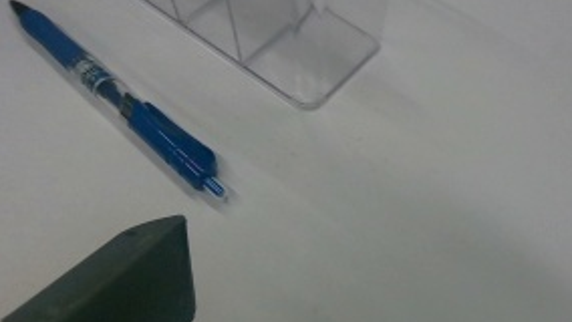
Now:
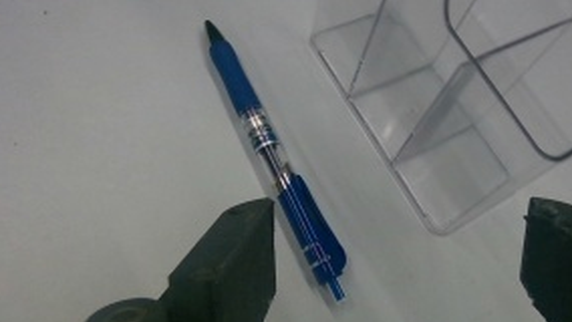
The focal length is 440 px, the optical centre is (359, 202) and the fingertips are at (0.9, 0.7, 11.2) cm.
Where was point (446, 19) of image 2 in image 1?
out of view
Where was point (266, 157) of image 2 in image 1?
[105, 94]
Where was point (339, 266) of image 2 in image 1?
[208, 163]
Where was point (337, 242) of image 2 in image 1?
[200, 143]
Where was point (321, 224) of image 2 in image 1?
[177, 132]
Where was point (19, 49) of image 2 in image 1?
out of view
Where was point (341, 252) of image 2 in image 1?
[207, 151]
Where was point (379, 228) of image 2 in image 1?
[247, 123]
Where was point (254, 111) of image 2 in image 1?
[80, 58]
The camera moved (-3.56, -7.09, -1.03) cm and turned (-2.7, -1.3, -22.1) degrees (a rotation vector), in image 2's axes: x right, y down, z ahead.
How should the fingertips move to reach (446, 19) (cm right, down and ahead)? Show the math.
In image 1: out of view, so can't triangulate
Depth by eye ≈ 13.6 cm
Right of the camera = (x − centre x) × depth ÷ focal length = (446 − 359) × 13.6 ÷ 440 = 2.7 cm
Down from the camera = (y − centre y) × depth ÷ focal length = (19 − 202) × 13.6 ÷ 440 = -5.7 cm
Offset = (right, down, depth) − fingertips = (2.7, -5.7, 13.6) − (0.9, 0.7, 11.2) = (1.8, -6.4, 2.4) cm
Would closing now pinch that exact spot? no
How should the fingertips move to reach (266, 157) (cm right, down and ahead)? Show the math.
In image 1: (105, 94)
Lens distortion: small
Without the rotation = (105, 94) rotated by (2.7, 1.3, 22.1) degrees = (177, -13)
Parallax in y = -13 − 157 = -170 px
Pixels from centre = -13 − 202 = -215 px
Depth = (focal length × move down − pixels from centre × move ahead) ÷ parallax = (440 × (-7.09) − (-215) × (-1.03)) ÷ (-170) = (-3119.6 − 221.45) ÷ (-170) = -3341.05 ÷ (-170) = 19.7 cm
Right of the camera = (x − centre x) × depth ÷ focal length = (266 − 359) × 19.7 ÷ 440 = -4.2 cm
Down from the camera = (y − centre y) × depth ÷ focal length = (157 − 202) × 19.7 ÷ 440 = -2.0 cm
Offset = (right, down, depth) − fingertips = (-4.2, -2.0, 19.7) − (0.9, 0.7, 11.2) = (-5.1, -2.7, 8.5) cm
Would closing now pinch that exact spot? no
